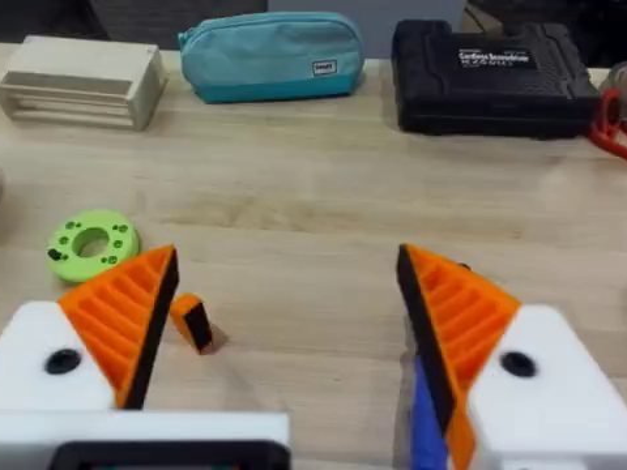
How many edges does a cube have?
12 edges

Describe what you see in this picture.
Two orange and white gripper fingers reach over a wooden table with a green ring, a small orange and black block, a blue item, a beige box, a teal pouch and a black case.

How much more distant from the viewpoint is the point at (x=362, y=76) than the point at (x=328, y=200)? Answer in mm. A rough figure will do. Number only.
126

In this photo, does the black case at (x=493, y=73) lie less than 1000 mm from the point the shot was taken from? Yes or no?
Yes

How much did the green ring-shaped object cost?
I can't tell its price from the photo.

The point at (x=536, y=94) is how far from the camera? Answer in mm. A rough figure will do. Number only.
567

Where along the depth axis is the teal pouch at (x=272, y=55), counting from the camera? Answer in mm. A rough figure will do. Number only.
598

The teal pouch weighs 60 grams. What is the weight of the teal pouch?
60 grams

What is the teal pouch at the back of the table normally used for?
It is normally used for holding small items such as pens and pencils.

